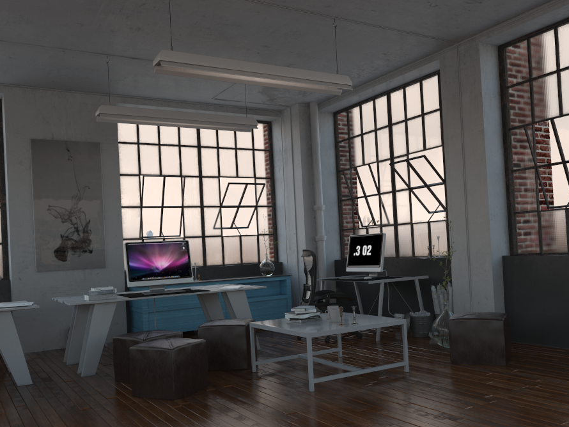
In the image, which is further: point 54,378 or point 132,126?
point 132,126

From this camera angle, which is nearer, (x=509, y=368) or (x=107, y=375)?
(x=509, y=368)

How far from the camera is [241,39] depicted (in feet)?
19.4

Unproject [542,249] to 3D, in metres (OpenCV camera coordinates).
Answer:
(2.64, 0.37, 5.78)

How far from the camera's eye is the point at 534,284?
18.6ft

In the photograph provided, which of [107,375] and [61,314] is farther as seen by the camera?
[61,314]

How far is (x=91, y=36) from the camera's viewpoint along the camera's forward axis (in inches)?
221

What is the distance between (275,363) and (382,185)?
3416mm

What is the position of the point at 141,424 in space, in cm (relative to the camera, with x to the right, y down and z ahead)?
(-93, 137, 362)

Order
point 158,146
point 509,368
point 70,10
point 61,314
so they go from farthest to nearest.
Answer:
point 158,146
point 61,314
point 70,10
point 509,368

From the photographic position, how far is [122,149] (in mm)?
7966

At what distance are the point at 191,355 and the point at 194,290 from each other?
5.80 feet

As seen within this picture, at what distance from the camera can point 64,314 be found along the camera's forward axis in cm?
708

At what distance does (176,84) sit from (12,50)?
198 centimetres

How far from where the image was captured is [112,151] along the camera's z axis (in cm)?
757

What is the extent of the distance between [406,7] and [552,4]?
1350 mm

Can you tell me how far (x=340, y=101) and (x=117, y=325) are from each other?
172 inches

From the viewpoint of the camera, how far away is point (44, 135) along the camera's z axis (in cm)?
716

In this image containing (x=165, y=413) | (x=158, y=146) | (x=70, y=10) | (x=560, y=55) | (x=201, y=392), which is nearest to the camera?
(x=165, y=413)

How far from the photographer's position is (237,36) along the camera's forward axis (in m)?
5.82

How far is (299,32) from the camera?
19.0 feet

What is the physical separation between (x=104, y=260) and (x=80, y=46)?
2.78m

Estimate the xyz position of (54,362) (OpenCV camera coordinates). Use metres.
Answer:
(-2.50, 1.61, 6.08)
